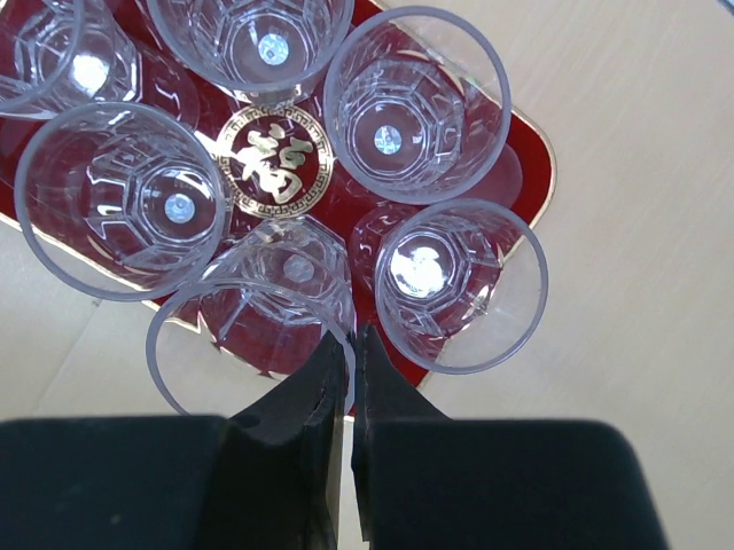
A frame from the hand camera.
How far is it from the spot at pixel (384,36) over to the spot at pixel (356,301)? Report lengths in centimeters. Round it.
about 12 centimetres

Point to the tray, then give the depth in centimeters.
(535,171), 22 centimetres

